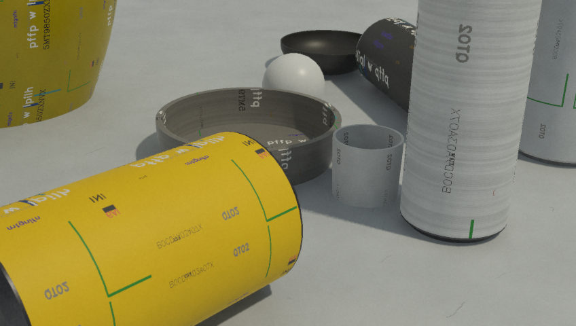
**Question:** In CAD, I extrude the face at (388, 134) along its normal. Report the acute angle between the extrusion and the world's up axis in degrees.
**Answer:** Roughly 89°.

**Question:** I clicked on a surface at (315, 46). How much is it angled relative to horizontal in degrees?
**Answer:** Roughly 45°.

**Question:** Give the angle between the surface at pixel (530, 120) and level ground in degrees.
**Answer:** Roughly 90°.

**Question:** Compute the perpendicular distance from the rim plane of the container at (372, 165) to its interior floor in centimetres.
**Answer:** Roughly 2.6 centimetres.

